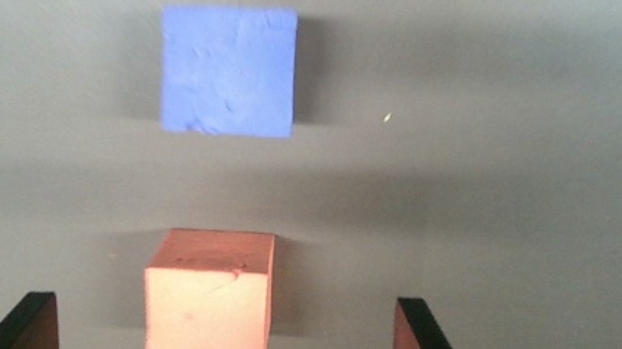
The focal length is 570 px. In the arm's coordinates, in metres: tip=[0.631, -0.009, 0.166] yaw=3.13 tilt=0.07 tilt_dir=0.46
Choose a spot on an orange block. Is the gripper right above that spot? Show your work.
Orange block: at (211, 302)
Spot straight below the gripper: (264, 185)
Gap right in the image ≈ -0.023 m
Gap up in the image ≈ -0.046 m
Image right, in the arm's axes = (cos(yaw), sin(yaw)) = (cos(3.13), sin(3.13)) = (-1.000, 0.012)
Image up, in the arm's axes = (-sin(yaw), cos(yaw)) = (-0.012, -1.000)
Move = gap right × image right + gap up × image up = -0.023 × (-1.000, 0.012) + (-0.046) × (-0.012, -1.000) = (0.024, 0.046) m
Goal = tip + move = (0.631, -0.009) + (0.024, 0.046) = (0.655, 0.037) m
Length of the move = √(0.024² + 0.046²) = 0.052 m
Lined up (within 0.02 m)? 0.052 ≥ 0.02, so no
